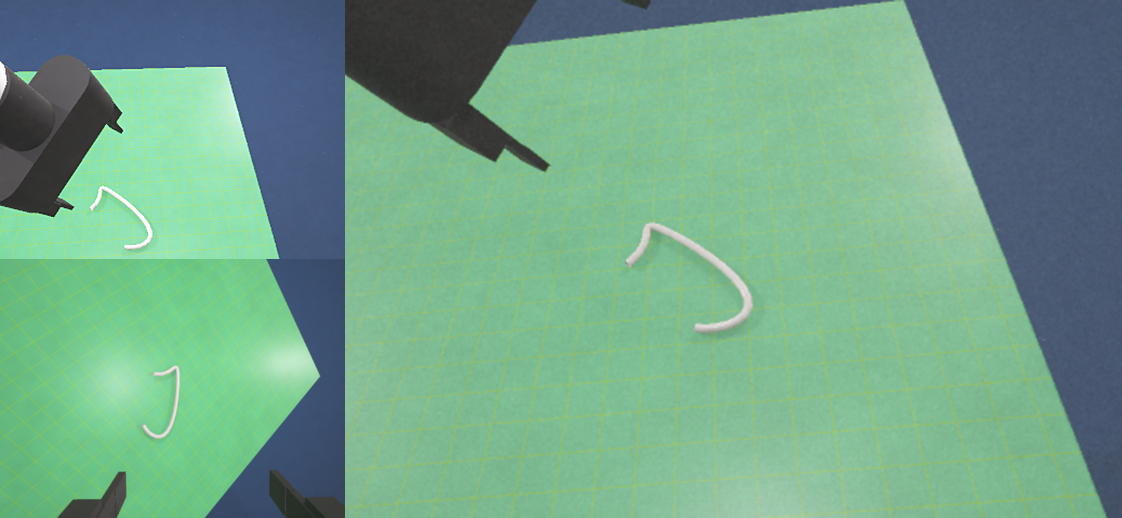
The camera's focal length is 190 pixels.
What distance is the point at (248, 502) from the camera at?
[1] 83.4 cm
[2] 138.7 cm
2

depth from camera for the point at (141, 471)
[1] 68.0 cm
[2] 36.7 cm
2

camera to the point at (268, 299) distance pls
[1] 45.2 cm
[2] 22.4 cm
1

